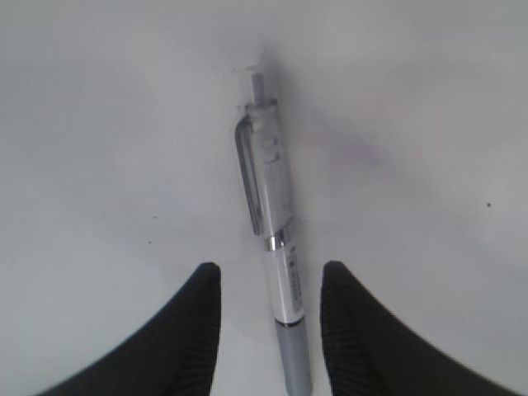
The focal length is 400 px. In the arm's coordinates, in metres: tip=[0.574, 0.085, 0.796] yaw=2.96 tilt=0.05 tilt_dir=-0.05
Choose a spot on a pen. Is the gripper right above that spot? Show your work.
Pen: pixel (261, 148)
Going straight down, the gripper lands at: (274, 251)
Gap right in the image: about -0.005 m
Gap up in the image: about 0.038 m
Image right, in the arm's axes = (cos(yaw), sin(yaw)) = (cos(2.96), sin(2.96)) = (-0.984, 0.181)
Image up, in the arm's axes = (-sin(yaw), cos(yaw)) = (-0.181, -0.984)
Move = gap right * image right + gap up * image up = -0.005 * (-0.984, 0.181) + 0.038 * (-0.181, -0.984) = (-0.002, -0.038) m
Goal = tip + move = (0.574, 0.085) + (-0.002, -0.038) = (0.572, 0.047) m
Distance to move = sqrt((-0.002)^2 + (-0.038)^2) = 0.038 m
Lined up (within 0.02 m)? 0.038 >= 0.02, so no
